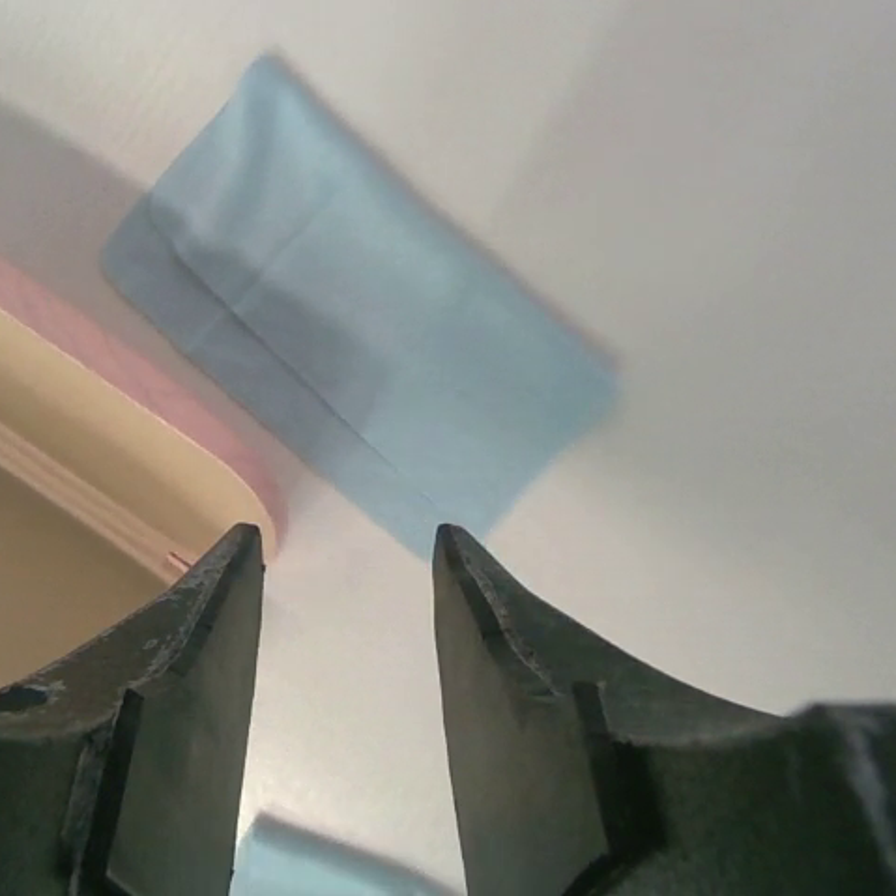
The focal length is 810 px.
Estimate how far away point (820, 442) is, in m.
0.220
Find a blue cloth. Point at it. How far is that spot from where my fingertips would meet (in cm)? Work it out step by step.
Where the fingertips would meet: at (347, 540), depth ~ 14.9 cm
Blue cloth: at (318, 292), depth ~ 22.9 cm
Ahead = object depth - fingertip depth = 22.9 - 14.9 = 8.0 cm
Right of the fingertips ~ -0.9 cm
Down from the fingertips ~ -6.1 cm
Distance = sqrt(ahead**2 + right**2 + down**2) = sqrt(8.0**2 + (-0.9)**2 + (-6.1)**2) = 10.1 cm
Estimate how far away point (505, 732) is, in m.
0.080
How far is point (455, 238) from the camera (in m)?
0.226
